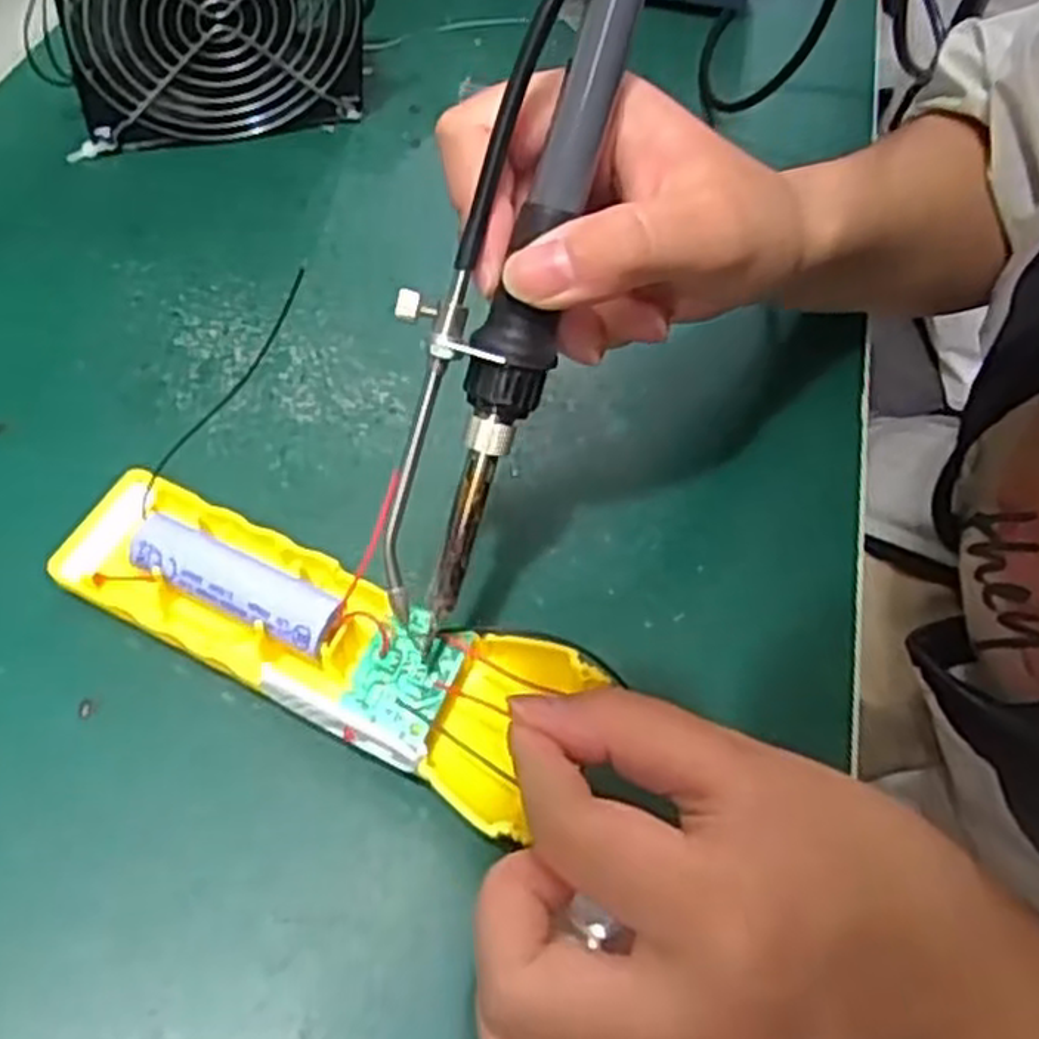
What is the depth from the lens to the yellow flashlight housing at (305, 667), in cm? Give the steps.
Opposite edges: (55, 548), (523, 805)
Real span across the line of sight ≈ 15.5 cm
Span in the image = √((523 - 55)² + (805 - 548)²) = 534 px
Focal length ≈ 1010 px
Depth = focal length · real span / span in the image = 1010 · 15.5 / 534 = 29.3 cm
